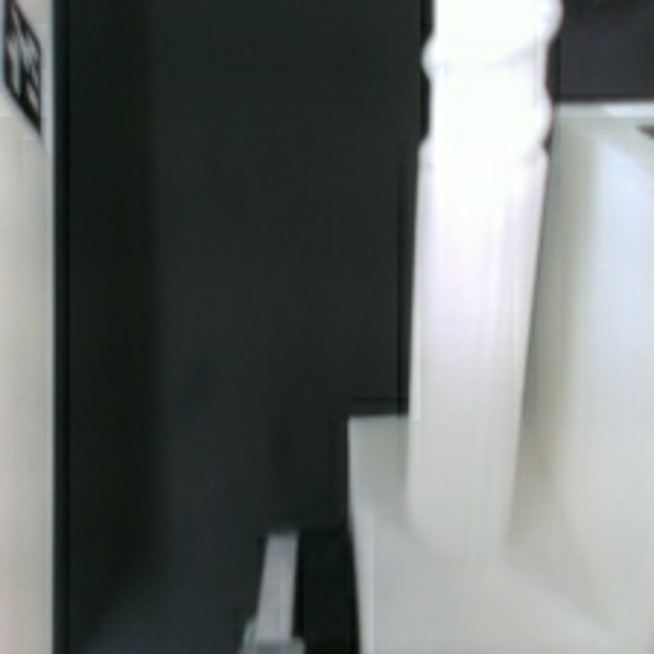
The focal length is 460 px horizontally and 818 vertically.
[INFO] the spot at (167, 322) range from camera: 15.5 centimeters.
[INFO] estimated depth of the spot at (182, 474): 14.7 centimeters.
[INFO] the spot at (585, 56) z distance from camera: 17.9 centimeters.
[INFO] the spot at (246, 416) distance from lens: 15.1 centimeters.
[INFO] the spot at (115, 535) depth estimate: 14.3 centimeters.
